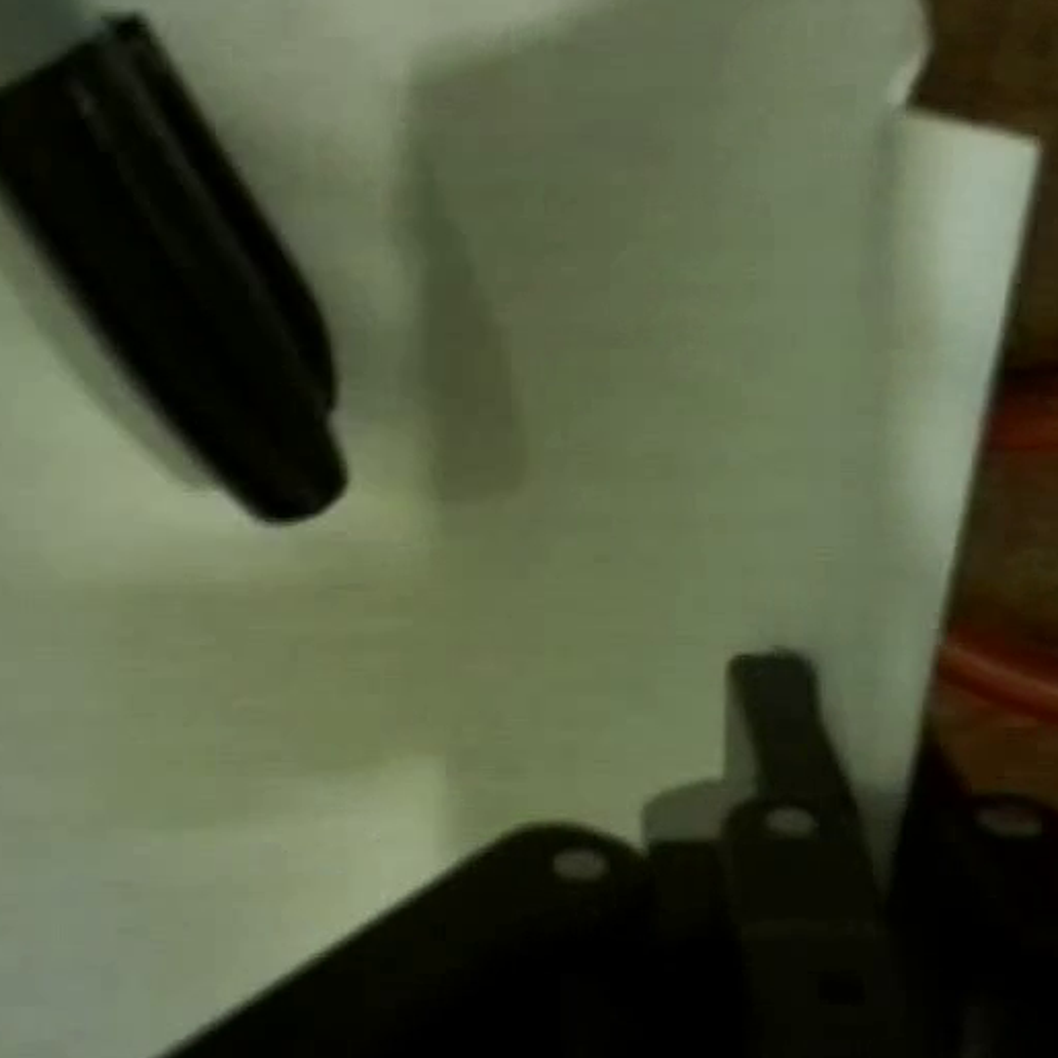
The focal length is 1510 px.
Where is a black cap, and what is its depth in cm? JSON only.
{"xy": [155, 263], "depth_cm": 13.2}
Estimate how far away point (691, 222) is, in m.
0.15
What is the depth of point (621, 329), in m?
0.16
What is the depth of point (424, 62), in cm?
14.1
